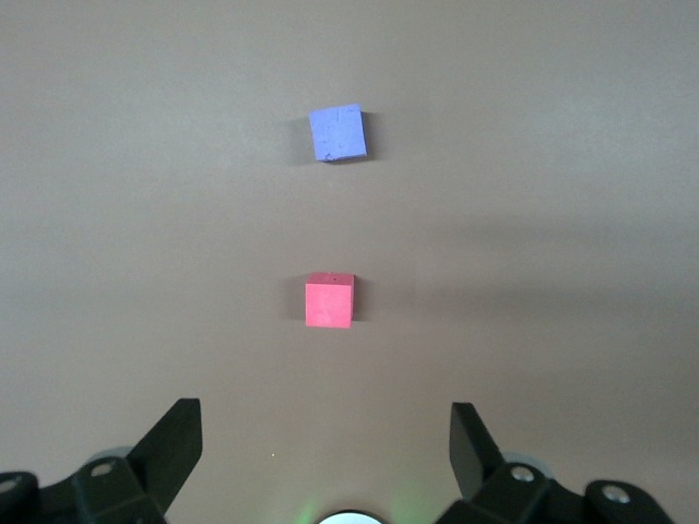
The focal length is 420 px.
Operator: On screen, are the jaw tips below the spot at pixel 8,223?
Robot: Yes.
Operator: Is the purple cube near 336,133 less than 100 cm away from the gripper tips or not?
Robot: Yes
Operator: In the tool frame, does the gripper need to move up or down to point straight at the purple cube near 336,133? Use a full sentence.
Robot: In the gripper frame, the vertical direction toward the purple cube near 336,133 is up.
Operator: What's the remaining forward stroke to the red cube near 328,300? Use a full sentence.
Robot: Along the gripper's pointing direction, the red cube near 328,300 lies ahead of the fingertips by 39.2 cm.
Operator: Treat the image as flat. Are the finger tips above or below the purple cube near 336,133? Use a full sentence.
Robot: The finger tips appear below the purple cube near 336,133 in the image.
